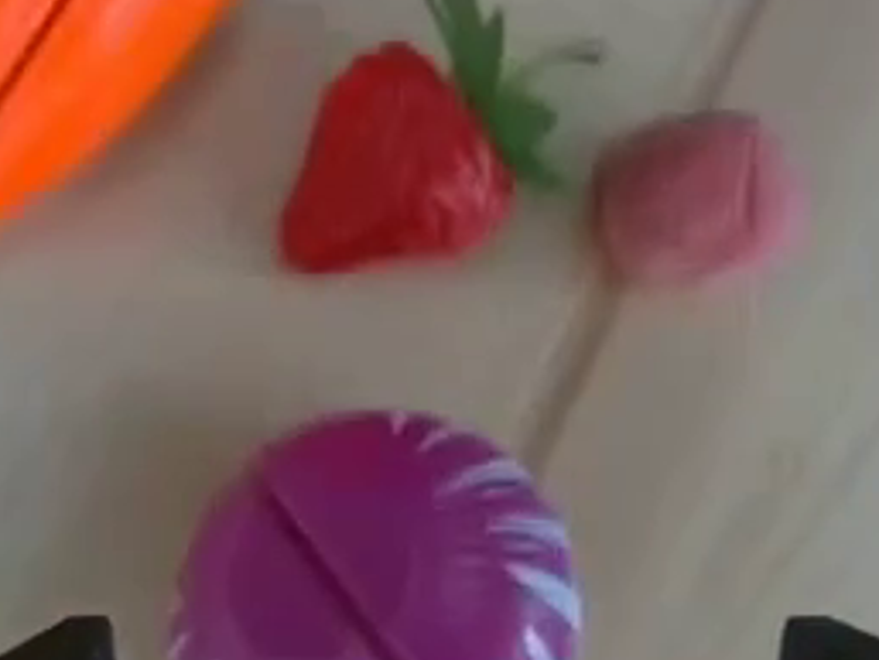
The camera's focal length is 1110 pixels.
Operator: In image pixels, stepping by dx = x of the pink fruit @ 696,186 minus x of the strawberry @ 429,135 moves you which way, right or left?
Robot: Right
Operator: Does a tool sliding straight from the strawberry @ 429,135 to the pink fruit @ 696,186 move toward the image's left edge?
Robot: No
